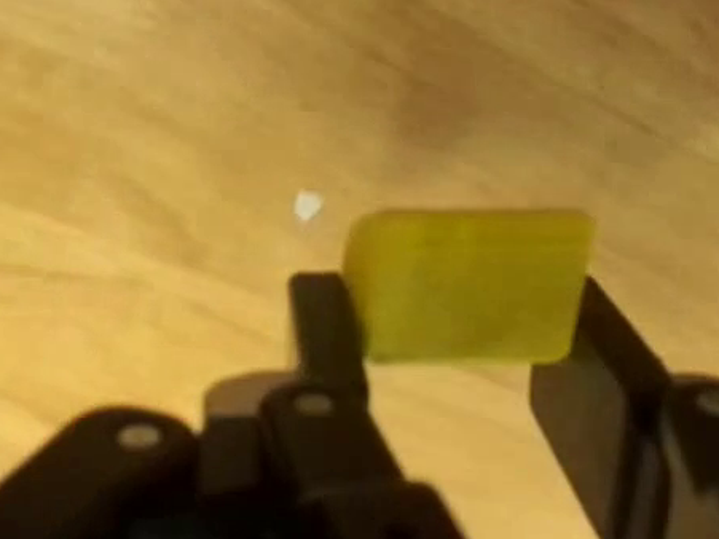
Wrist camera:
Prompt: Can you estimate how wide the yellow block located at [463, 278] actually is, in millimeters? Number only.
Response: 20

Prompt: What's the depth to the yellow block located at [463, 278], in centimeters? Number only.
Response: 15.1

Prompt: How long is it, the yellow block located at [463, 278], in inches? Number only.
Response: 1.2

